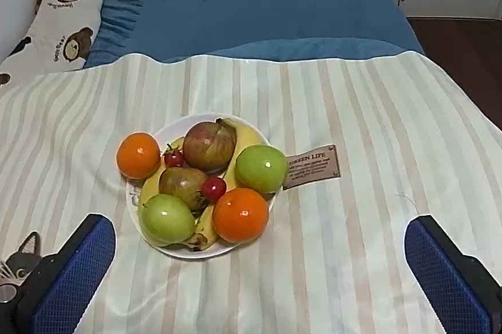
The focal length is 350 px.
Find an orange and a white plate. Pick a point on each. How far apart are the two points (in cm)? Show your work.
Orange: at (240, 214), depth ≈ 37.4 cm
White plate: at (173, 134), depth ≈ 50.9 cm
Difference in the image plane ≈ 13.1 cm
Depth difference = 50.9 − 37.4 = 13.5 cm
Distance = √(difference in the image plane² + depth difference²) = √(13.1² + 13.5²) = 18.8 cm
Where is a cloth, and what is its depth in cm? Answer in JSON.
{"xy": [323, 294], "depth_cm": 33.4}
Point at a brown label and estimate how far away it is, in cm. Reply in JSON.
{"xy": [316, 166], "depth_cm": 43.8}
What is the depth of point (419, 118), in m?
0.447
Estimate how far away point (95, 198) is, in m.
0.437
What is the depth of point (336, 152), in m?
0.443
